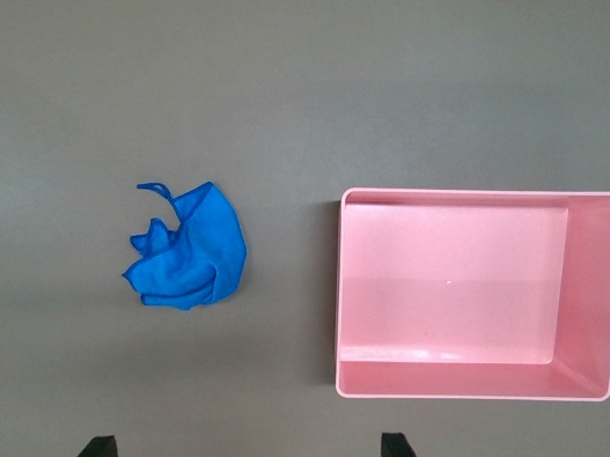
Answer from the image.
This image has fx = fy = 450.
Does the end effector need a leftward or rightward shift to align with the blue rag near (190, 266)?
Left, judging by the image.
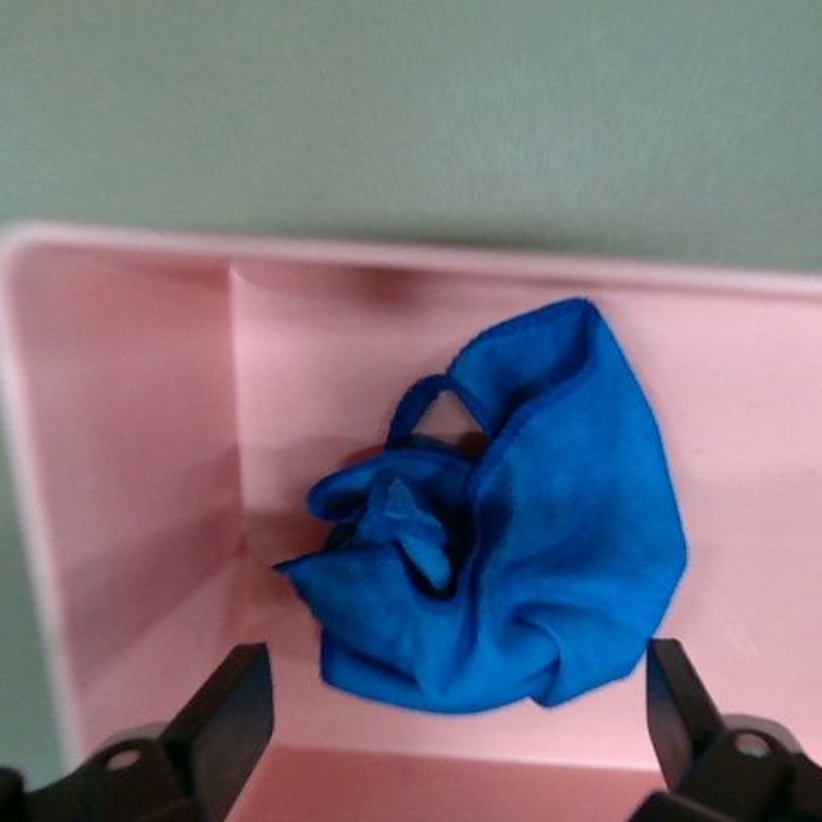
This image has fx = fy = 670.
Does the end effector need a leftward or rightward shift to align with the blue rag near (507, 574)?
Right, judging by the image.
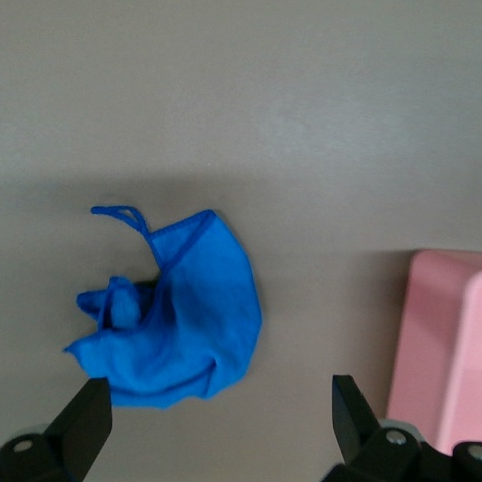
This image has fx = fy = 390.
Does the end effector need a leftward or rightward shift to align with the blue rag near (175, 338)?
Left, judging by the image.
